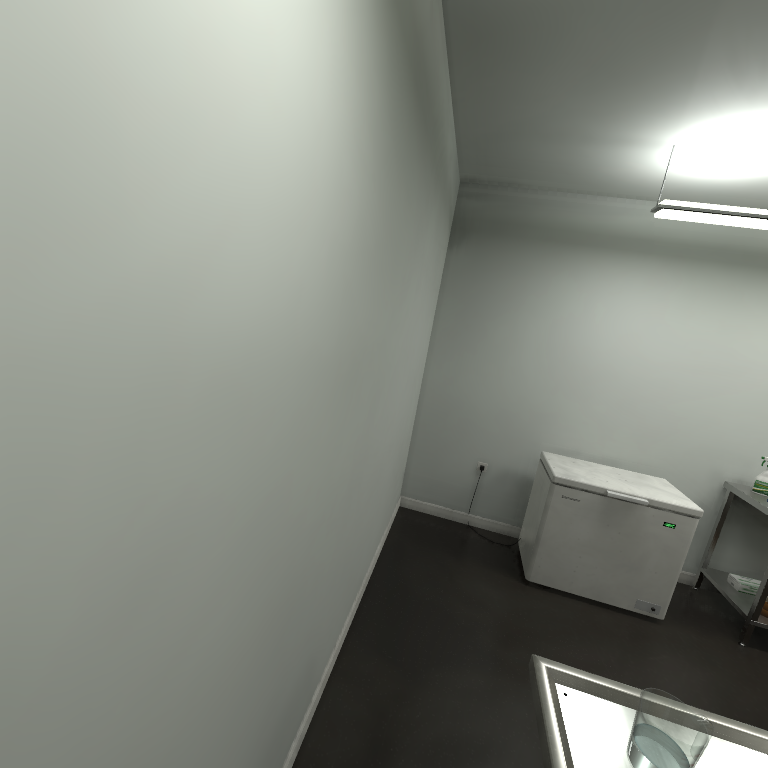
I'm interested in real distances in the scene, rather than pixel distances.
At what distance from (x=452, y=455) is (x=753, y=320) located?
2.378 m

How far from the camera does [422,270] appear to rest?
7.002 ft

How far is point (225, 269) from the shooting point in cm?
51.8

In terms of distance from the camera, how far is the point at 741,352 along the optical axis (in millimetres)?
2779

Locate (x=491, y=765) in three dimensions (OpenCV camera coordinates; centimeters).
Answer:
(43.9, 155.9, 157.5)

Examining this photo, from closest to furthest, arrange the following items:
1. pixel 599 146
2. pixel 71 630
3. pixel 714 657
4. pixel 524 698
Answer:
pixel 71 630
pixel 524 698
pixel 599 146
pixel 714 657

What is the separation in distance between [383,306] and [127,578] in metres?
1.138

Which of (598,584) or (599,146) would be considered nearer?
(599,146)

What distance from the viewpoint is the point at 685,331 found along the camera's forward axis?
2.838 m

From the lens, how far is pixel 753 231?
265.8 cm

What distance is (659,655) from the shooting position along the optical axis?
2.306m

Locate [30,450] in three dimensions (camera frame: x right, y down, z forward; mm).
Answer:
(-297, 56, 324)

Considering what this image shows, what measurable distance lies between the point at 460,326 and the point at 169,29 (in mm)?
2953

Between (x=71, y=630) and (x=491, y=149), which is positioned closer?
(x=71, y=630)

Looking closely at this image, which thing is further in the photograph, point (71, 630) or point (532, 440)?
point (532, 440)

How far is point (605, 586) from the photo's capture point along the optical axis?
260.6 cm

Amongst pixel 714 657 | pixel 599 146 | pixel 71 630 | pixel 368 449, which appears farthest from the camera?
pixel 714 657

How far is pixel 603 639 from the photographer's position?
2.356 metres

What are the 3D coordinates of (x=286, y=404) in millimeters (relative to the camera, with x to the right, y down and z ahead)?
(-200, 42, 790)

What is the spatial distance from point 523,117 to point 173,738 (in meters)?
2.591

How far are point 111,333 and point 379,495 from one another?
206.8 centimetres

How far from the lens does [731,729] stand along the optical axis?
3.105 feet

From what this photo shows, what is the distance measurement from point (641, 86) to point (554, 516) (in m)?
2.362
